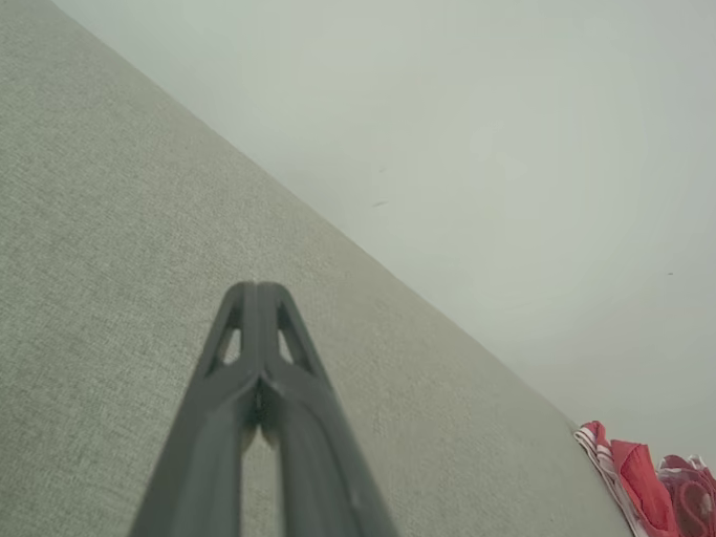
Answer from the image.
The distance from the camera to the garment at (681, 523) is 60 cm.
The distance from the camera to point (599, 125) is 67 cm.
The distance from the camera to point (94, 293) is 20 cm.
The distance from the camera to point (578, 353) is 90 cm.
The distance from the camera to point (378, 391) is 33 cm.
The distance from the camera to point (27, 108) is 24 cm.
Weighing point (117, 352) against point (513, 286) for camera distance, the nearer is point (117, 352).
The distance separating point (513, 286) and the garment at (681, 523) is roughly 33 cm.
